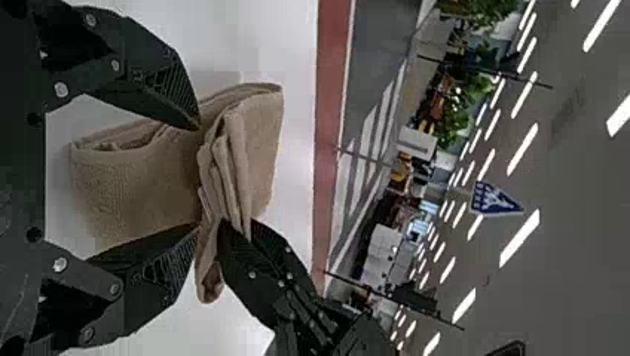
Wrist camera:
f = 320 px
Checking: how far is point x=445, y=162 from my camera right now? About 34.1 feet.
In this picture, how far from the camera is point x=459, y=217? About 24.4 feet from the camera.
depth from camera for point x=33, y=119 The camera is 0.3 feet from point x=33, y=119.
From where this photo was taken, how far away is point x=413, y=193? It's roughly 29.9 feet from the lens.
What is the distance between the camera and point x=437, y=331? Its depth is about 20.1 feet.
